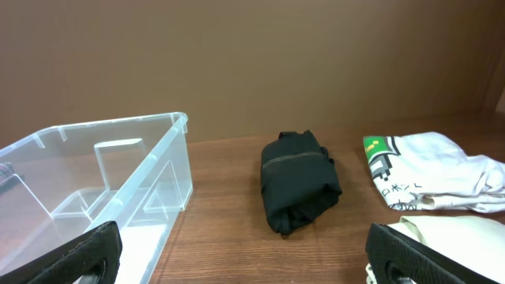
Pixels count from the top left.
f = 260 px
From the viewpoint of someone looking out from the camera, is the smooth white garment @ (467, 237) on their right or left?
right

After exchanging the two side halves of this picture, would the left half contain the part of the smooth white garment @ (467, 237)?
yes

